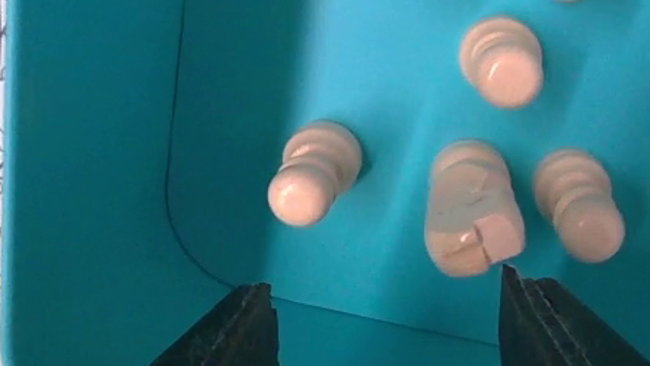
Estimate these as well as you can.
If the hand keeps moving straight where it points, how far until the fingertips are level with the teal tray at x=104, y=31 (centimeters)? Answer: The teal tray at x=104, y=31 is 2.1 cm ahead.
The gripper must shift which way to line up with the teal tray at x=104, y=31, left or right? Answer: The teal tray at x=104, y=31? left.
